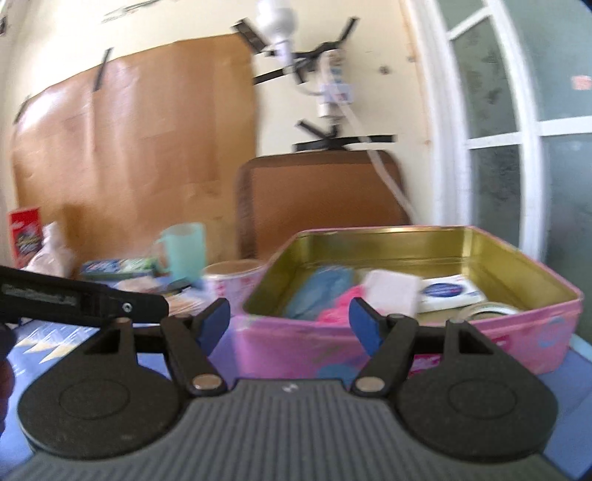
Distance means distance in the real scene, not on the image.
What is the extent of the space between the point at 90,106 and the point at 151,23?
26.8cm

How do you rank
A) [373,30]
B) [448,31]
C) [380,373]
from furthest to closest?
[373,30] > [448,31] > [380,373]

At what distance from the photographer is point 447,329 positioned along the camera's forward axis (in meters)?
0.077

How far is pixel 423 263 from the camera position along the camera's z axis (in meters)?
0.437

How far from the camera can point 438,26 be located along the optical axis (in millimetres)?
459

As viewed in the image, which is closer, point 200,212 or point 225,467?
point 225,467

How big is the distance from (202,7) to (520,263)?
2.707 feet

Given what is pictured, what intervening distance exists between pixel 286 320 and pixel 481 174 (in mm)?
554

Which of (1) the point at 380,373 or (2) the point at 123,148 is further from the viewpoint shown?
(2) the point at 123,148

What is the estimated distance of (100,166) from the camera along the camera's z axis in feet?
1.789

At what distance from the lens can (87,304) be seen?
0.106m

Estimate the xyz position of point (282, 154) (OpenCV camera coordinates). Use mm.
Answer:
(-12, -179, 574)

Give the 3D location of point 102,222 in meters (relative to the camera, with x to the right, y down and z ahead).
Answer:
(-0.460, -0.038, 0.573)

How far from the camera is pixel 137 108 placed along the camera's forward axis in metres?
0.523

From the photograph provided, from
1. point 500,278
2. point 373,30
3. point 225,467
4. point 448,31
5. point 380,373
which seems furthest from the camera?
point 373,30

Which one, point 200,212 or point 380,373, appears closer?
point 380,373

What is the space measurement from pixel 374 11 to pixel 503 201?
57.0 cm

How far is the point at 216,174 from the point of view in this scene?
22.48 inches

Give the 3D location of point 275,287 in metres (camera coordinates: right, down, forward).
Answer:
(-0.014, 0.055, 0.307)

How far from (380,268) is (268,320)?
0.313 meters

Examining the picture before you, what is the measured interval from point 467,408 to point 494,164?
57.6 cm

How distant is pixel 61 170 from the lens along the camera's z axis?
533 mm

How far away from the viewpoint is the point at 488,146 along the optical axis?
43.9 cm
